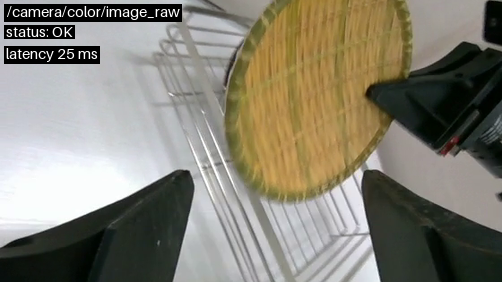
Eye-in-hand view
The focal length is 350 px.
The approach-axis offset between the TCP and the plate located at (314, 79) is 110 mm.
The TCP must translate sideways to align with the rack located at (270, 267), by 22 mm to the left.
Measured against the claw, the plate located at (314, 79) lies right.
